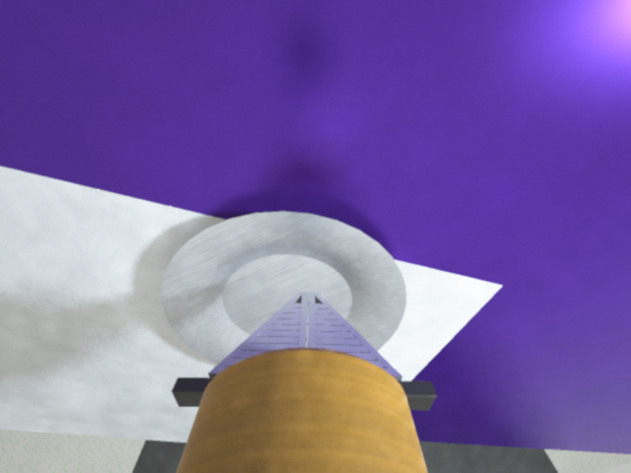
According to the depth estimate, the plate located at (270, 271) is 17 cm from the camera.
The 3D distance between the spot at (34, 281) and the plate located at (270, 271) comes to 16 cm.
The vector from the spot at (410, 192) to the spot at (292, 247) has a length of 8 cm.
